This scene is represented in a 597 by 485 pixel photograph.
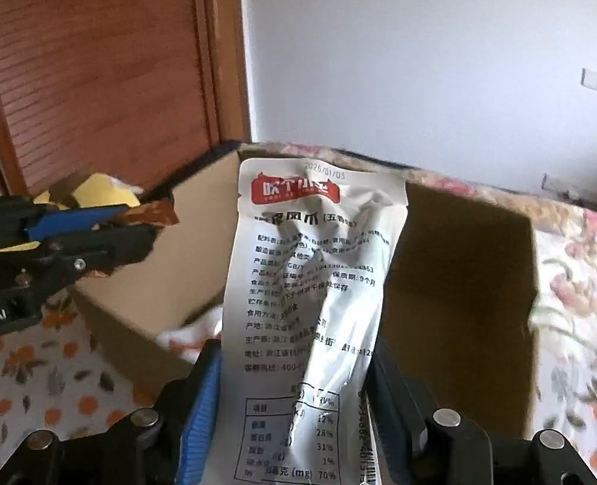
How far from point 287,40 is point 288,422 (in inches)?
85.03

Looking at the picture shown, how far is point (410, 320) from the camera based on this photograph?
34.5cm

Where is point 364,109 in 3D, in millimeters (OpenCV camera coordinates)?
(366, -740, 1918)

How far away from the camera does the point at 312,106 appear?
205.5 centimetres

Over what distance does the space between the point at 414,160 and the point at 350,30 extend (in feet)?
2.636

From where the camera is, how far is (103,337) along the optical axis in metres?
0.242

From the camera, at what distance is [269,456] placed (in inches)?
3.30

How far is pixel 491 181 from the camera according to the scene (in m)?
1.776

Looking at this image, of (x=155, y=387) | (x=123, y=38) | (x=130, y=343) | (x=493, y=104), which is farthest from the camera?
(x=493, y=104)

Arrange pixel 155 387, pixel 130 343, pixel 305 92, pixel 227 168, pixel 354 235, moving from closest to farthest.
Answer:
pixel 354 235
pixel 130 343
pixel 155 387
pixel 227 168
pixel 305 92

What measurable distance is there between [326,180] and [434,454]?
0.394ft

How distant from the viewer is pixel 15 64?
1.722ft

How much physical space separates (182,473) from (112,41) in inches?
38.22

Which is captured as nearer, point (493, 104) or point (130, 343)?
point (130, 343)

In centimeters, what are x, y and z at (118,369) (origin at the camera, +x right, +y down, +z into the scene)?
(-16.4, 11.5, 29.2)

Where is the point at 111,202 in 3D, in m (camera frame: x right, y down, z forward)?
(-0.341, -0.076, 0.606)

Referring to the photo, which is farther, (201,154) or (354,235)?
(201,154)

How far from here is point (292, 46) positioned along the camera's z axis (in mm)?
1892

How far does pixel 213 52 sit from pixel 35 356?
1.052 metres

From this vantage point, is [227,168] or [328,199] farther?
[227,168]

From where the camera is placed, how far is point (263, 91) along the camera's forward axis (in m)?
2.138

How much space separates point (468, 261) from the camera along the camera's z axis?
0.320 m

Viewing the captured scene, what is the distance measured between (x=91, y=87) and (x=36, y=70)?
165 mm
